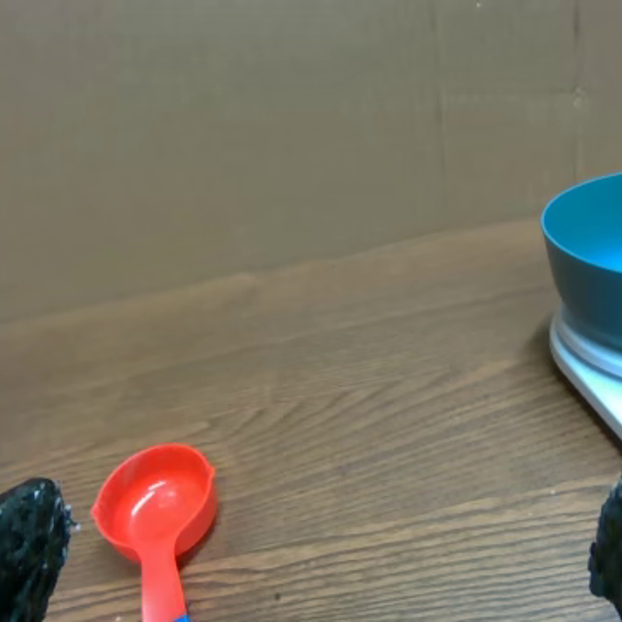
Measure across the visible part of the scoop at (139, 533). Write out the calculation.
Real span ≈ 5.3 cm
Endpoints: (101, 533), (204, 533)
Span in the image = 204 - 101 = 103 px
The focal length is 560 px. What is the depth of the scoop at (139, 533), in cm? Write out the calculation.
Distance from the camera = focal length · real span / span in the image = 560 · 5.3 / 103 = 28.8 cm
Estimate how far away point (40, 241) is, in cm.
57.7
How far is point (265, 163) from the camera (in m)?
0.569
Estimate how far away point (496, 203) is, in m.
0.618
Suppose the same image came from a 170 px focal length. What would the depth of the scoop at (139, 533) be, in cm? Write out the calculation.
Distance from the camera = focal length · real span / span in the image = 170 · 5.3 / 103 = 8.7 cm
